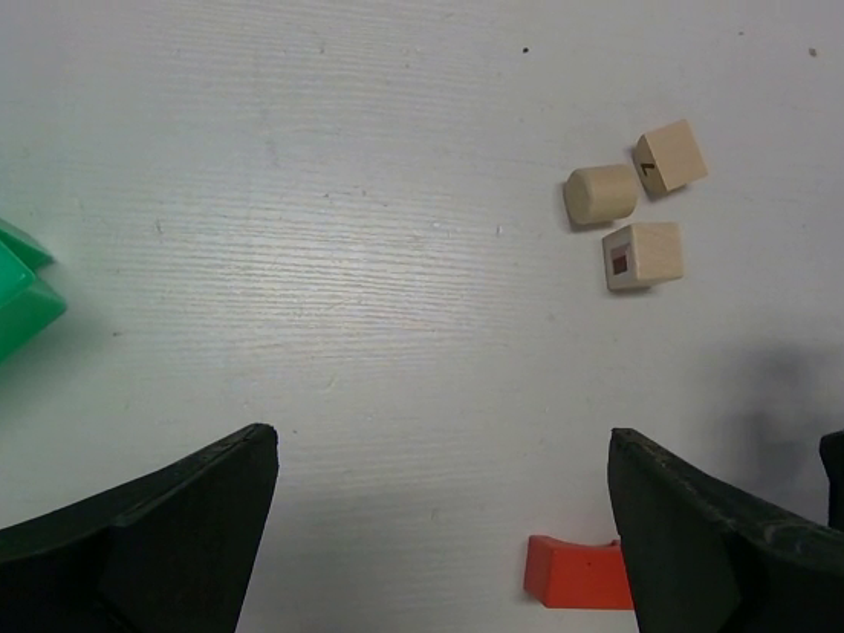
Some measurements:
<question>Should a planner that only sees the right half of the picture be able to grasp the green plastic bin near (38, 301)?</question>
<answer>no</answer>
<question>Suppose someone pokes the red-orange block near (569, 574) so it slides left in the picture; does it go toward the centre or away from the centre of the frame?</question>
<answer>toward the centre</answer>
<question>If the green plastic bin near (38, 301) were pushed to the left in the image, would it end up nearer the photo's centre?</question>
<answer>no</answer>
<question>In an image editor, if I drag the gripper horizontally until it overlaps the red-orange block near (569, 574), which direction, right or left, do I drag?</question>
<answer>right</answer>
